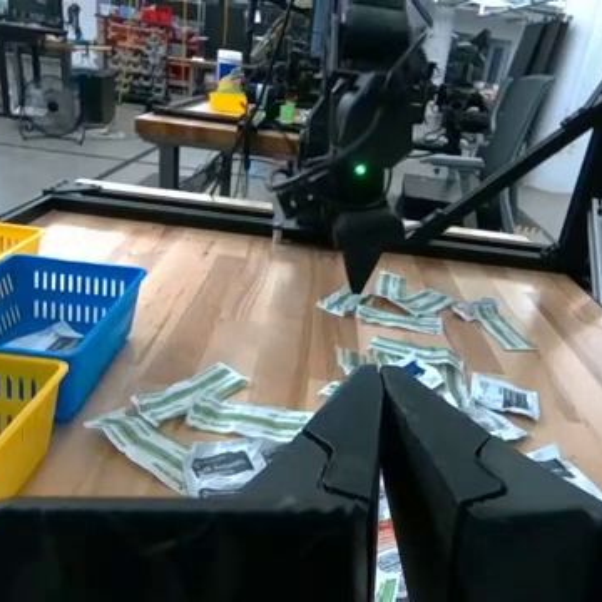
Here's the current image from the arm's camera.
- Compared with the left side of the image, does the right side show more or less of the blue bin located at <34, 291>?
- less
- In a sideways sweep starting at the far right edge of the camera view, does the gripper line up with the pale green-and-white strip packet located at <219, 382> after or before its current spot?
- after
